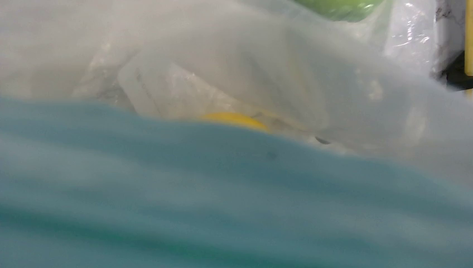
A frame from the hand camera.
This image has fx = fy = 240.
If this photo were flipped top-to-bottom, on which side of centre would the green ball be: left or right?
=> right
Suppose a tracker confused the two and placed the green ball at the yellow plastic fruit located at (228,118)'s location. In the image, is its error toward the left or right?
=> left
